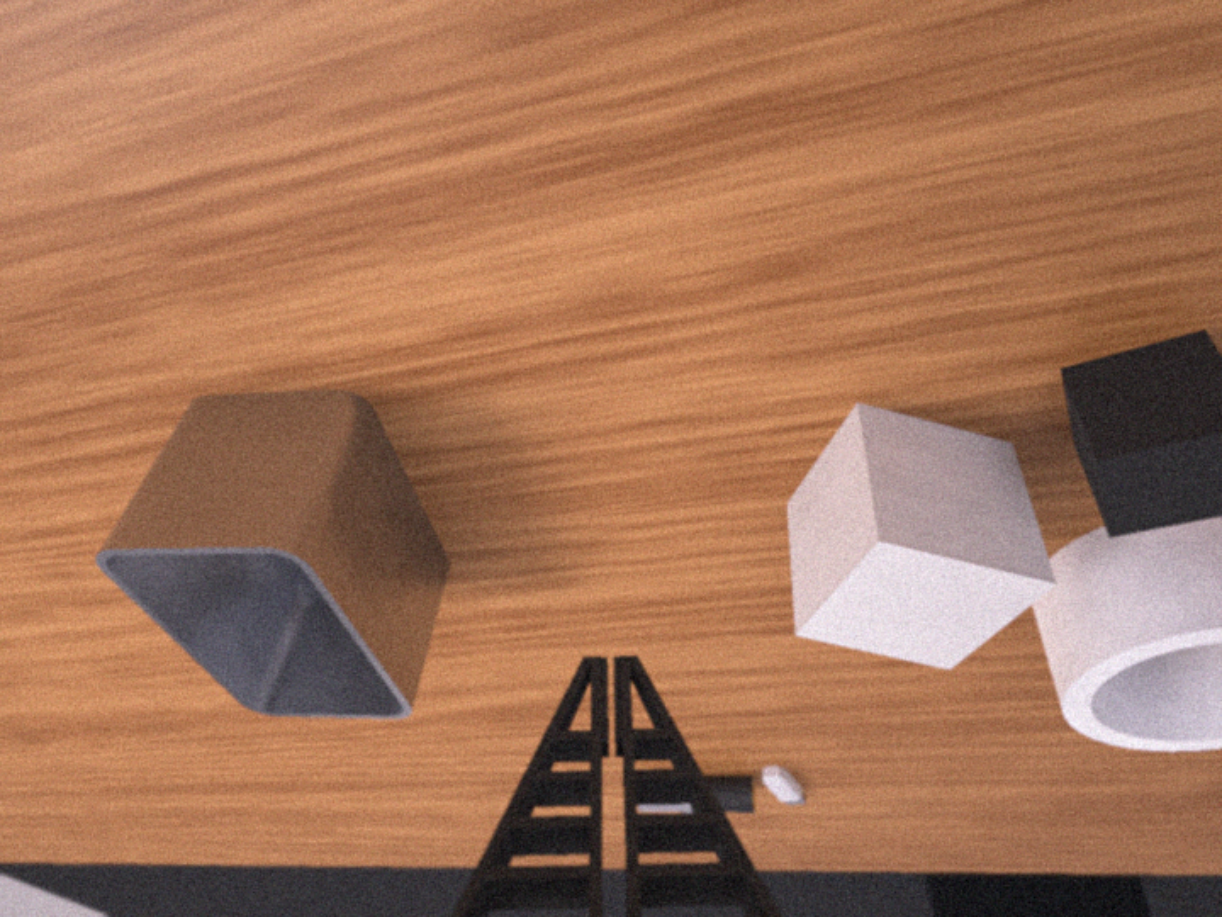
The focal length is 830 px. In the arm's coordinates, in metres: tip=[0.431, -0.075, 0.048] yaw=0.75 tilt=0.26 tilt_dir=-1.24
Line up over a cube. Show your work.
Cube: at (913, 540)
Where the gripper would land: (653, 243)
Error right in the image ≈ 0.079 m
Error up in the image ≈ -0.059 m
Image right, in the arm's axes = (cos(yaw), sin(yaw)) = (cos(0.75), sin(0.75)) = (0.732, 0.682)
Image up, in the arm's axes = (-sin(yaw), cos(yaw)) = (-0.682, 0.732)
Move = error right * image right + error up * image up = 0.079 * (0.732, 0.682) + (-0.059) * (-0.682, 0.732) = (0.098, 0.011) m
Target = tip + move = (0.431, -0.075) + (0.098, 0.011) = (0.529, -0.064) m
Length of the move = sqrt(0.098^2 + 0.011^2) = 0.099 m
Lined up to begin with (within 0.02 m)? 0.099 >= 0.02, so no
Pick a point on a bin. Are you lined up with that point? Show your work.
Bin: at (301, 508)
Where the gripper would land: (653, 243)
Error right in the image ≈ -0.102 m
Error up in the image ≈ -0.064 m
Image right, in the arm's axes = (cos(yaw), sin(yaw)) = (cos(0.75), sin(0.75)) = (0.732, 0.682)
Image up, in the arm's axes = (-sin(yaw), cos(yaw)) = (-0.682, 0.732)
Move = error right * image right + error up * image up = -0.102 * (0.732, 0.682) + (-0.064) * (-0.682, 0.732) = (-0.031, -0.116) m
Target = tip + move = (0.431, -0.075) + (-0.031, -0.116) = (0.400, -0.191) m
Length of the move = sqrt((-0.031)^2 + (-0.116)^2) = 0.120 m
Lined up (within 0.02 m)? 0.120 >= 0.02, so no
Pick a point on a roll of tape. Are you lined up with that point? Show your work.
Roll of tape: at (1132, 622)
Where the gripper would land: (653, 243)
Error right in the image ≈ 0.167 m
Error up in the image ≈ -0.113 m
Image right, in the arm's axes = (cos(yaw), sin(yaw)) = (cos(0.75), sin(0.75)) = (0.732, 0.682)
Image up, in the arm's axes = (-sin(yaw), cos(yaw)) = (-0.682, 0.732)
Move = error right * image right + error up * image up = 0.167 * (0.732, 0.682) + (-0.113) * (-0.682, 0.732) = (0.199, 0.031) m
Target = tip + move = (0.431, -0.075) + (0.199, 0.031) = (0.630, -0.044) m
Length of the move = sqrt(0.199^2 + 0.031^2) = 0.201 m
Lined up (within 0.02 m)? 0.201 >= 0.02, so no
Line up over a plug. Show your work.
Plug: at (783, 785)
Where the gripper would land: (653, 243)
Error right in the image ≈ 0.086 m
Error up in the image ≈ -0.359 m
Image right, in the arm's axes = (cos(yaw), sin(yaw)) = (cos(0.75), sin(0.75)) = (0.732, 0.682)
Image up, in the arm's axes = (-sin(yaw), cos(yaw)) = (-0.682, 0.732)
Move = error right * image right + error up * image up = 0.086 * (0.732, 0.682) + (-0.359) * (-0.682, 0.732) = (0.308, -0.204) m
Target = tip + move = (0.431, -0.075) + (0.308, -0.204) = (0.739, -0.279) m
Length of the move = sqrt(0.308^2 + (-0.204)^2) = 0.369 m
Lined up to begin with (within 0.02 m)? 0.369 >= 0.02, so no
